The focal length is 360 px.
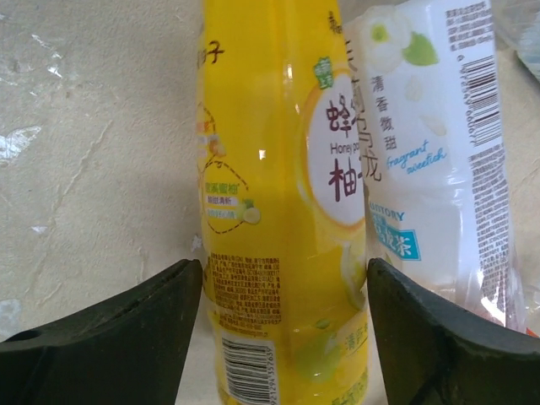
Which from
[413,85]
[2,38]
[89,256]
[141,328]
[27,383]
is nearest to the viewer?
[27,383]

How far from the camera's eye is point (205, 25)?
0.117 meters

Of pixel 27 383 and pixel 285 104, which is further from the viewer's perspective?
pixel 285 104

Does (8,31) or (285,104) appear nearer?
(285,104)

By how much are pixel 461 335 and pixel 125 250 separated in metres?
0.144

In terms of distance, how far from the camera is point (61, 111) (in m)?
0.151

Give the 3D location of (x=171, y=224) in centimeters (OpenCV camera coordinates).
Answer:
(-4.5, 1.0, 17.3)

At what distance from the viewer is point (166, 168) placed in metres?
0.166

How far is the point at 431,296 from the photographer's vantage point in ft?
0.318

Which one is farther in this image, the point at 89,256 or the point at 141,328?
the point at 89,256

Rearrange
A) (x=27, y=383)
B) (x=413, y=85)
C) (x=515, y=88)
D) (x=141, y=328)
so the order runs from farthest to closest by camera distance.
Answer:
(x=515, y=88) → (x=413, y=85) → (x=141, y=328) → (x=27, y=383)

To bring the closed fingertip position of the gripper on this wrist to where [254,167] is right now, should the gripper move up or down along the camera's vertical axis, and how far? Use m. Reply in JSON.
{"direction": "up", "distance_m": 0.036}

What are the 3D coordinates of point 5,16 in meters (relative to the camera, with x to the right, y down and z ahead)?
(-0.095, -0.067, 0.139)

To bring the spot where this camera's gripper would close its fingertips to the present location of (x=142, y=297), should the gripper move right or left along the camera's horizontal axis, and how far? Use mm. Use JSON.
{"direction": "left", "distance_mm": 40}

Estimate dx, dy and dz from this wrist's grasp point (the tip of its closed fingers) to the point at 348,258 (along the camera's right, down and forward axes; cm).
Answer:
(2.2, -0.6, -2.3)

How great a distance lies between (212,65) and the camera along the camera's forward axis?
11.5 cm

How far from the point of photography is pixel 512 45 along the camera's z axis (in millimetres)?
185

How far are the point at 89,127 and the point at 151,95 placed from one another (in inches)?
1.10

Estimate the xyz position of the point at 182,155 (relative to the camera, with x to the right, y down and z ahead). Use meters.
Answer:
(-0.039, -0.021, 0.167)

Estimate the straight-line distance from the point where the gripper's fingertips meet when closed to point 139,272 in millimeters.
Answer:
71

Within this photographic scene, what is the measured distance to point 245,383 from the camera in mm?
128

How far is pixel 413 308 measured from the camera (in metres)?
0.089

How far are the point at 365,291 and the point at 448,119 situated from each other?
7.1cm

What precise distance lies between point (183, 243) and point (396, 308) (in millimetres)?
108

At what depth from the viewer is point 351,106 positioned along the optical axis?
121 millimetres

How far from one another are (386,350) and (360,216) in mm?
46

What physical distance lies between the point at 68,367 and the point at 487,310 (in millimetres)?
163
